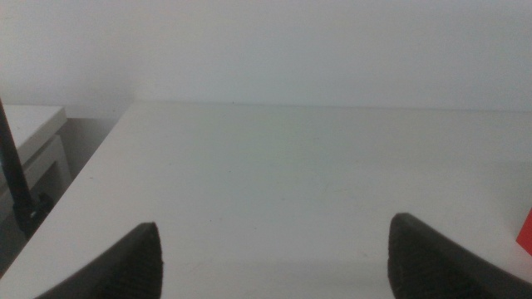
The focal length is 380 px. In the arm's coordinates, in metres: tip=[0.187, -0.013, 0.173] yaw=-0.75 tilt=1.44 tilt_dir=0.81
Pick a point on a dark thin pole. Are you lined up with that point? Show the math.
Dark thin pole: pixel (17, 174)
Where the gripper would land, going straight down: below the picture
Gap right in the picture ≈ -0.257 m
Gap up in the picture ≈ 0.248 m
Picture right, in the arm's axes = (cos(yaw), sin(yaw)) = (cos(-0.75), sin(-0.75)) = (0.732, -0.682)
Picture up, in the arm's axes = (-sin(yaw), cos(yaw)) = (0.682, 0.732)
Move = gap right × picture right + gap up × picture up = -0.257 × (0.732, -0.682) + 0.248 × (0.682, 0.732) = (-0.019, 0.357) m
Target = tip + move = (0.187, -0.013) + (-0.019, 0.357) = (0.168, 0.344) m
Length of the move = √((-0.019)² + 0.357²) = 0.358 m
Lined up (within 0.02 m)? 0.358 ≥ 0.02, so no
